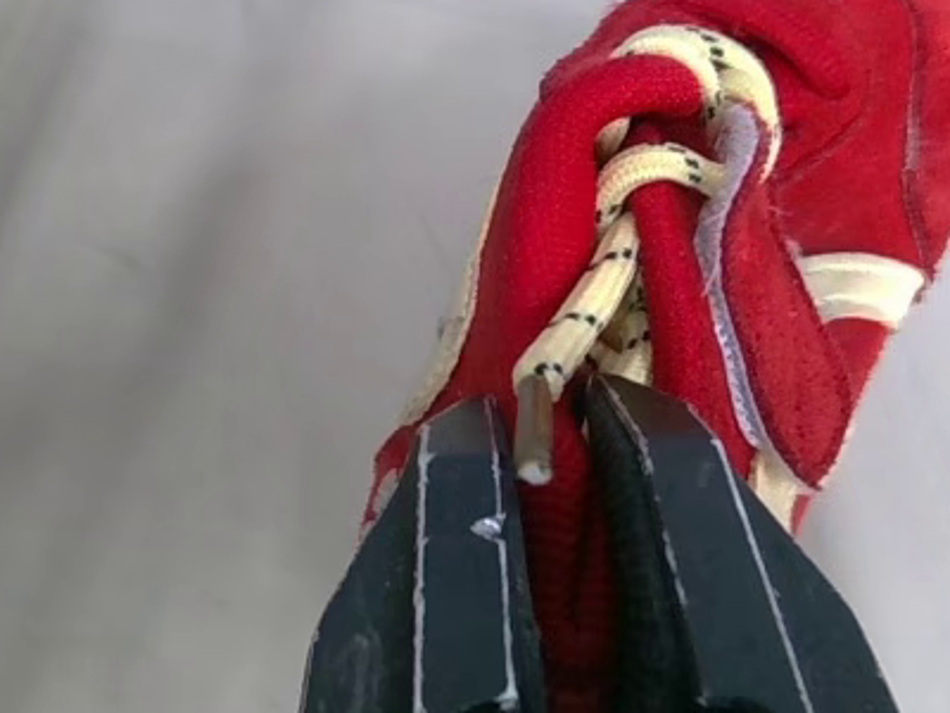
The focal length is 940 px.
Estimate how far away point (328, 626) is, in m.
0.07
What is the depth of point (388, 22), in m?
0.21
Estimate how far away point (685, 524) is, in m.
0.07
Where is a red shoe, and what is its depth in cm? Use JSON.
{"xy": [732, 191], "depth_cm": 11.0}
